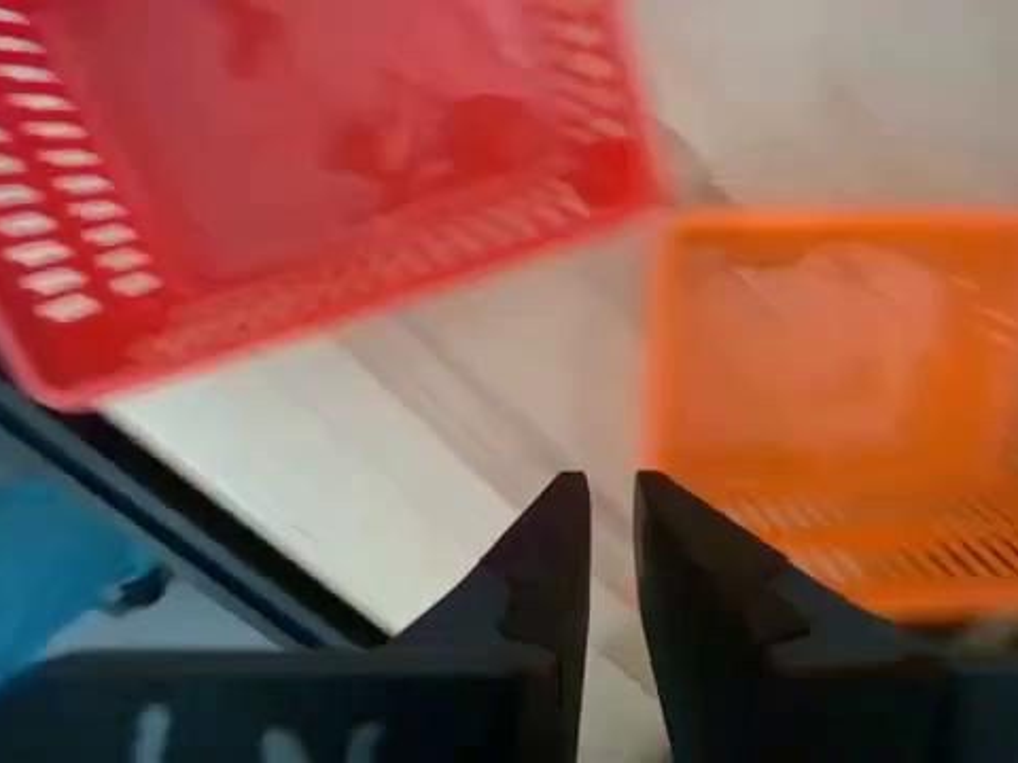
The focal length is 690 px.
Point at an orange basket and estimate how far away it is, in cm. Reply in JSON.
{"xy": [940, 374], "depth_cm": 22.3}
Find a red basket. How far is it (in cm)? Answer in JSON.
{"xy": [208, 170], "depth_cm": 18.9}
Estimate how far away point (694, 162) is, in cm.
19.9
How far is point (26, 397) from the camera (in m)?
0.203
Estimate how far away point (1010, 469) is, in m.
0.234
